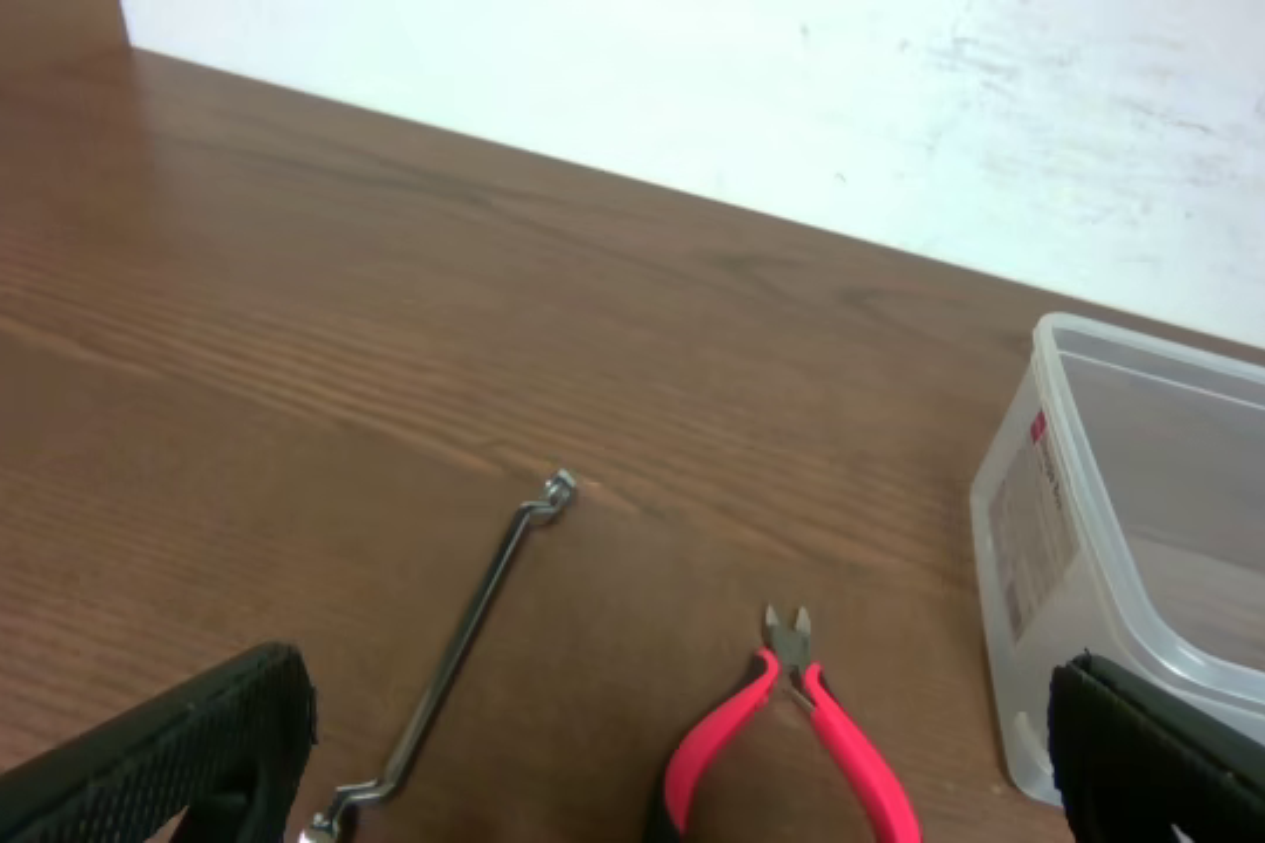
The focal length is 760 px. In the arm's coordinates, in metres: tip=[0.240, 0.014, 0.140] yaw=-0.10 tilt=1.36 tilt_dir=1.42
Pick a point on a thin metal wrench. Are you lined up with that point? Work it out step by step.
Thin metal wrench: at (474, 633)
Going straight down, the gripper lands: below the picture
Offset right in the picture ≈ -0.044 m
Offset up in the picture ≈ 0.112 m
Picture right, in the arm's axes = (cos(yaw), sin(yaw)) = (cos(-0.10), sin(-0.10)) = (0.995, -0.100)
Picture up, in the arm's axes = (-sin(yaw), cos(yaw)) = (0.100, 0.995)
Move = offset right × picture right + offset up × picture up = -0.044 × (0.995, -0.100) + 0.112 × (0.100, 0.995) = (-0.033, 0.116) m
New position = tip + move = (0.240, 0.014) + (-0.033, 0.116) = (0.207, 0.130) m
Length of the move = √((-0.033)² + 0.116²) = 0.121 m
Lined up (within 0.02 m)? 0.121 ≥ 0.02, so no
